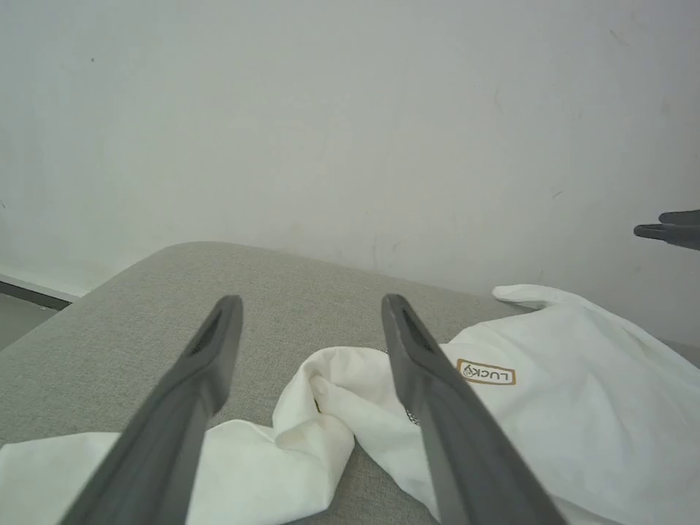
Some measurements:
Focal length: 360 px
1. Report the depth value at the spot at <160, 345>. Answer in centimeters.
28.7 cm
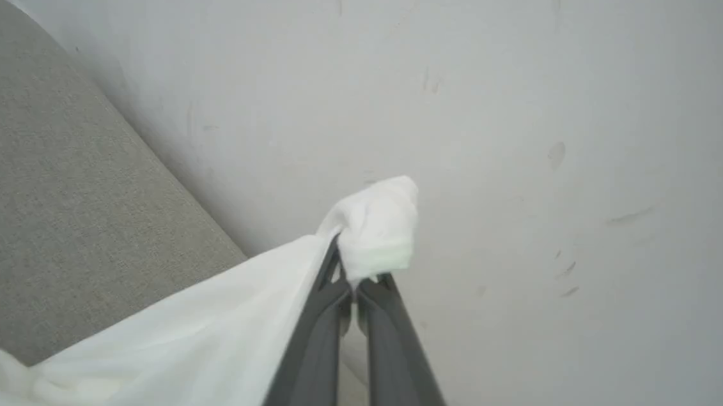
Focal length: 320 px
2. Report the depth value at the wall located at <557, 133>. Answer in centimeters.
19.2 cm
